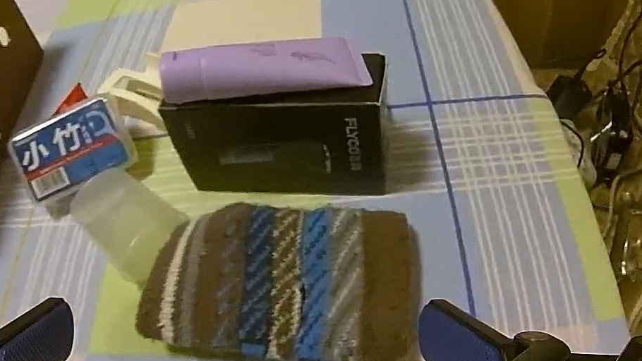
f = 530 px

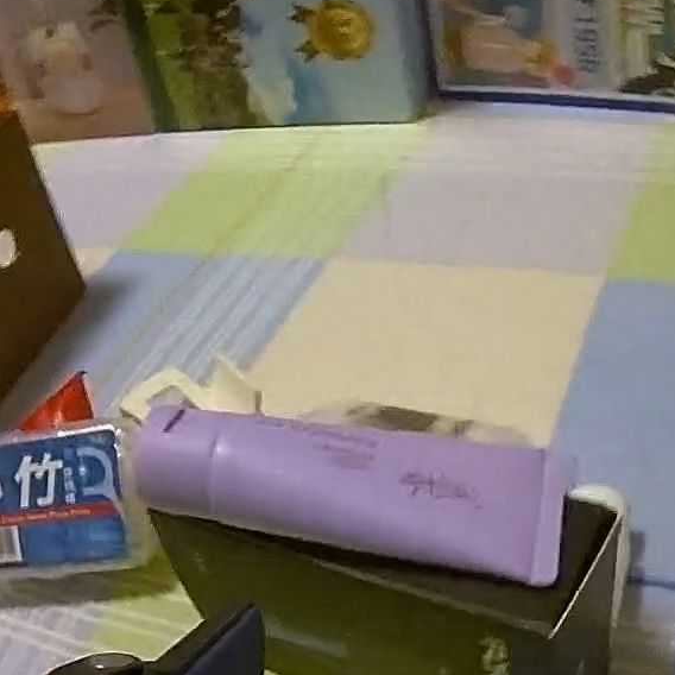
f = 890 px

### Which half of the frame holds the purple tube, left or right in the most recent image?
Right.

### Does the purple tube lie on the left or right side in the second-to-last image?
Left.

